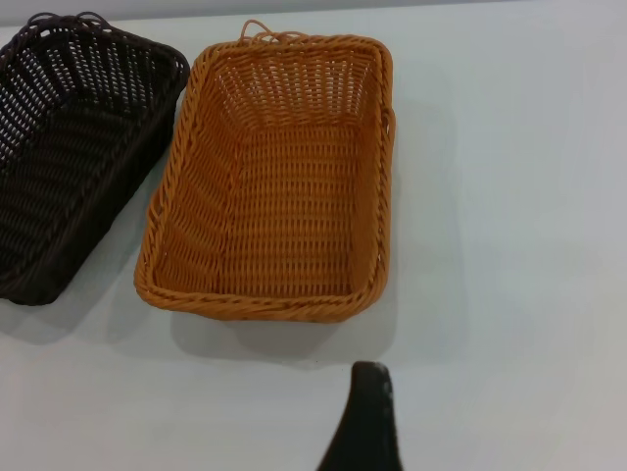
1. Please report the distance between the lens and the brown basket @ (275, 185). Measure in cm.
Close to 60.5 cm.
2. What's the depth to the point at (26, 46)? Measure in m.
About 0.657 m from the camera.
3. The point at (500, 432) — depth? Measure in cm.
I'd estimate 45.6 cm.
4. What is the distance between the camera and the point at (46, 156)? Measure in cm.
I'd say 66.7 cm.
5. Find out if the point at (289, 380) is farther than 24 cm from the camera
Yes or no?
Yes
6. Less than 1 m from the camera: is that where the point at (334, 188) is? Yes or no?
Yes
